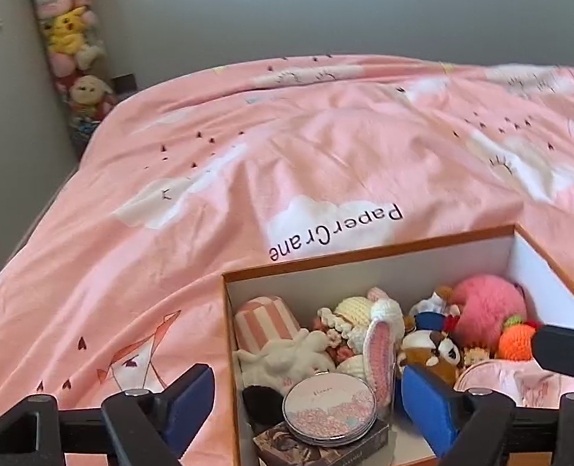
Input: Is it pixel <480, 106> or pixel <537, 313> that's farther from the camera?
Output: pixel <480, 106>
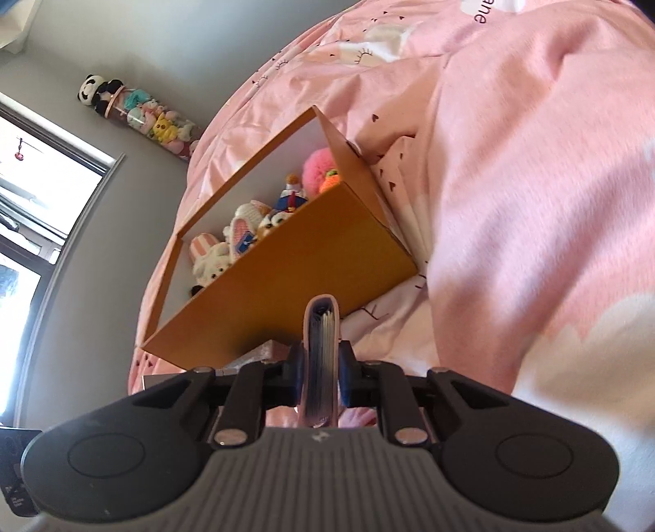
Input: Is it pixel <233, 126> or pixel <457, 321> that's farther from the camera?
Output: pixel <233, 126>
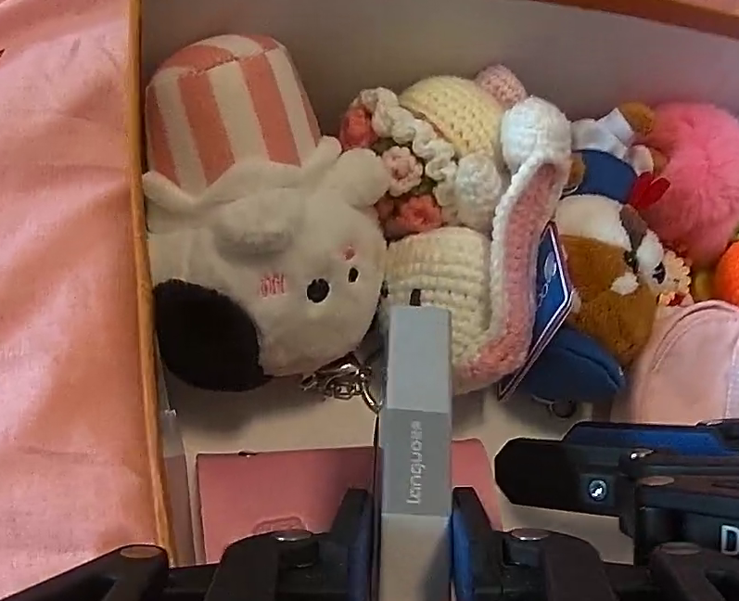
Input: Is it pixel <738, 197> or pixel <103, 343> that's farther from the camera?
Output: pixel <738, 197>
